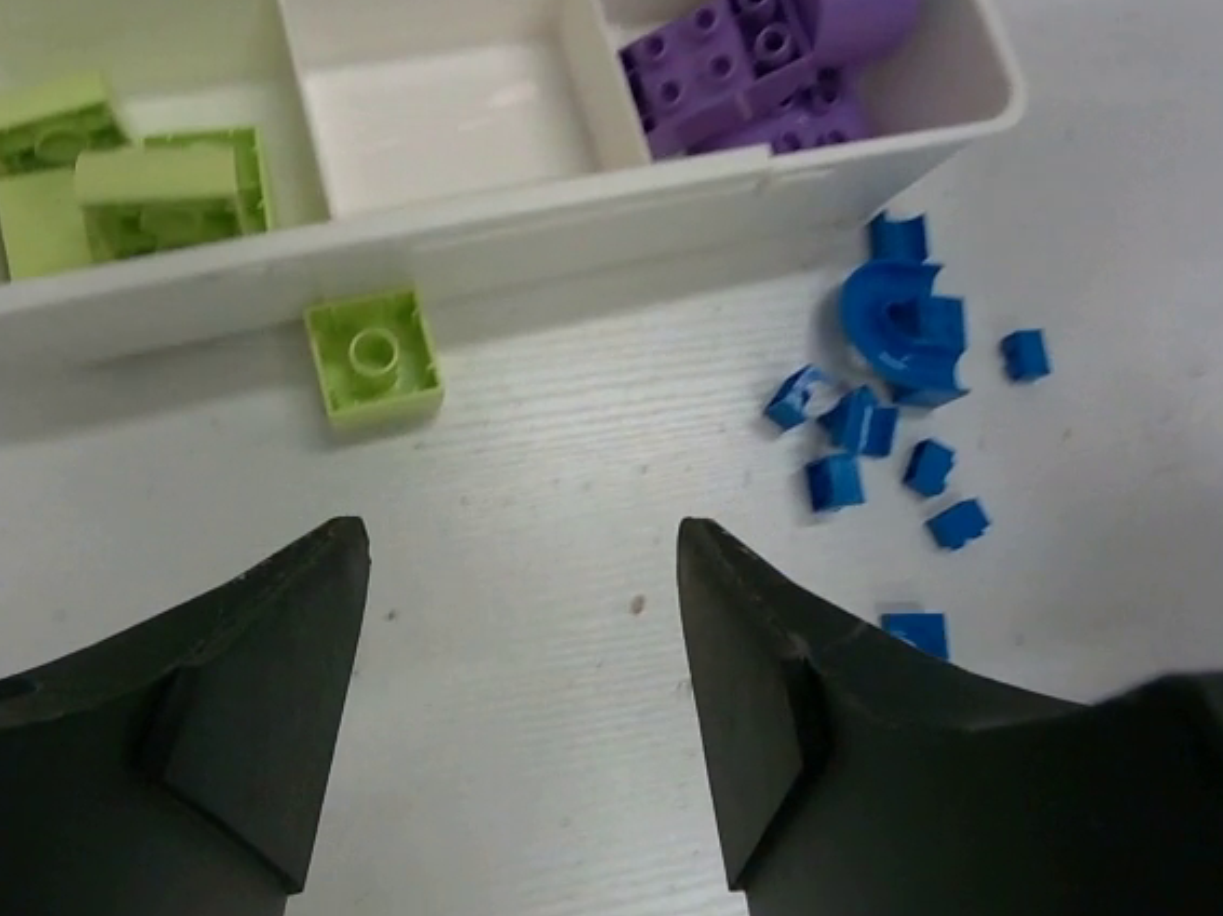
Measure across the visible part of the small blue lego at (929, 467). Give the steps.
Real size ~ 1.8 cm
Edge pixels: (921, 492), (938, 441)
Size in pixels = sqrt((938 - 921)**2 + (492 - 441)**2) = 54 px
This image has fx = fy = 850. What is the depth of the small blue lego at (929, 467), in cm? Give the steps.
Distance = focal length * real size / size in pixels = 850 * 1.8 / 54 = 28.3 cm
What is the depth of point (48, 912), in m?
0.062
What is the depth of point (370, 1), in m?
0.243
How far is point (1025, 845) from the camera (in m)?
0.048
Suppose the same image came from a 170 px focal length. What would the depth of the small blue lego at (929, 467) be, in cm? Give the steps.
Distance = focal length * real size / size in pixels = 170 * 1.8 / 54 = 5.7 cm
